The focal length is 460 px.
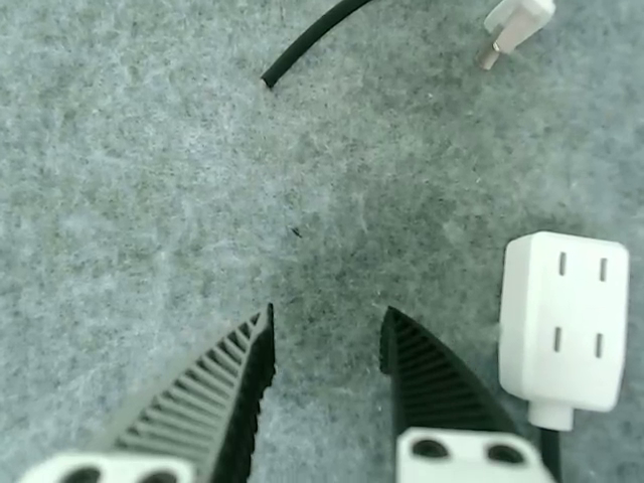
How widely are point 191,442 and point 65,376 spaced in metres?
0.070

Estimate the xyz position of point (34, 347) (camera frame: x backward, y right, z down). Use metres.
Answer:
(-0.128, -0.077, 0.031)

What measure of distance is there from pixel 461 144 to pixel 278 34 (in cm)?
6.4

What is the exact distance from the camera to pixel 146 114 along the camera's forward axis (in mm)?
134

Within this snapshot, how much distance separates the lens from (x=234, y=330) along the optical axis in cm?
10.8

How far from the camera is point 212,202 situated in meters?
0.133

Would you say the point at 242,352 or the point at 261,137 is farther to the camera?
the point at 261,137

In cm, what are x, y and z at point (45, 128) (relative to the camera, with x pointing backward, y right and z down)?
(-13.3, -7.7, -3.2)

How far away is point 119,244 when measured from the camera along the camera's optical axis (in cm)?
13.1

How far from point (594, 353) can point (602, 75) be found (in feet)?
0.275

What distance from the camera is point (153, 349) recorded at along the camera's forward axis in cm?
12.9

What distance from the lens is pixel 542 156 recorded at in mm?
137

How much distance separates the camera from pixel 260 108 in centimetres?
13.5

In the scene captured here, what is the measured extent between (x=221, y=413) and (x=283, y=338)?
48 millimetres

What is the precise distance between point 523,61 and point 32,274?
15.7 cm

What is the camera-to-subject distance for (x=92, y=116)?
134 mm

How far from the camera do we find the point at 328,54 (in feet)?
0.450

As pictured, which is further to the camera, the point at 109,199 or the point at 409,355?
the point at 109,199

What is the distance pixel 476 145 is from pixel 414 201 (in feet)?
0.083

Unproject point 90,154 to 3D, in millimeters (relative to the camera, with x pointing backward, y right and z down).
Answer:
(-133, -64, -24)

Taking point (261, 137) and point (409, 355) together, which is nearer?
point (409, 355)

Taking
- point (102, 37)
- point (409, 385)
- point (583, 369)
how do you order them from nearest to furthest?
point (409, 385), point (583, 369), point (102, 37)

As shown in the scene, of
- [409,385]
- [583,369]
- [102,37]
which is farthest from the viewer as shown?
[102,37]
